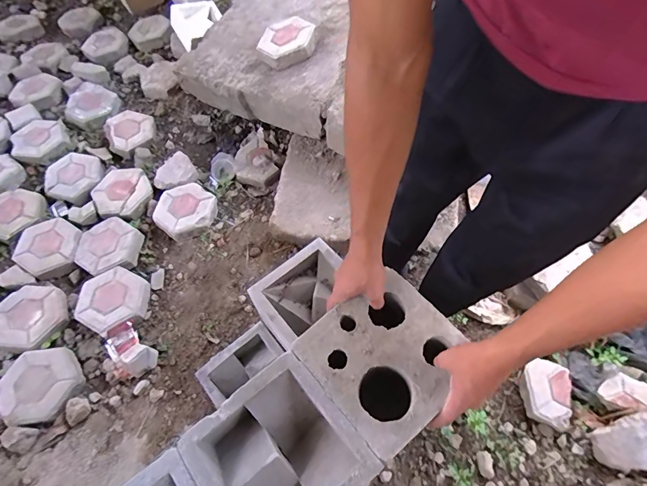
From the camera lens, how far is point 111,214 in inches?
53.26

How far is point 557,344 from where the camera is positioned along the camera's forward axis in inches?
16.05

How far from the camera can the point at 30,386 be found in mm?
1067

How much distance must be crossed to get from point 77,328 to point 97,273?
0.174 meters

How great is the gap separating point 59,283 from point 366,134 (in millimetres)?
1262

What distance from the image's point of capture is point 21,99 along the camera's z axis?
62.85 inches

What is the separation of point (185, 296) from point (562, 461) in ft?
3.680

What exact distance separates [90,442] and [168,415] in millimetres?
203

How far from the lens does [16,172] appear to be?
1447 mm

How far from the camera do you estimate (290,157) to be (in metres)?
1.396

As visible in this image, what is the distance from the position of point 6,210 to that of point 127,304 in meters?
0.584

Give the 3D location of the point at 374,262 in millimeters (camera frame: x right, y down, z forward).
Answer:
(70, 27, 539)

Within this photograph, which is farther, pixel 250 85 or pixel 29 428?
pixel 250 85

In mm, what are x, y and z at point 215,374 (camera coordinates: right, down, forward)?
(-258, 314, 943)

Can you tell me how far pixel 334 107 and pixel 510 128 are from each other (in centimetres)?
80.2

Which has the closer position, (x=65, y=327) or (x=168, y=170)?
(x=65, y=327)

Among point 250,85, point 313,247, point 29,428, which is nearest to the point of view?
point 313,247

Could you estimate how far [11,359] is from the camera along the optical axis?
1139mm

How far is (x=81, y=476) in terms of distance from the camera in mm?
1004

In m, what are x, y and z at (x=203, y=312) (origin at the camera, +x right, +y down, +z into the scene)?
(-0.373, 0.216, 1.226)

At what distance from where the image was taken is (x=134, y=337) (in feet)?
3.846

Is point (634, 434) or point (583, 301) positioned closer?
point (583, 301)

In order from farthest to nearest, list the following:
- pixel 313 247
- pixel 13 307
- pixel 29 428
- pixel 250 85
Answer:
pixel 250 85
pixel 13 307
pixel 29 428
pixel 313 247
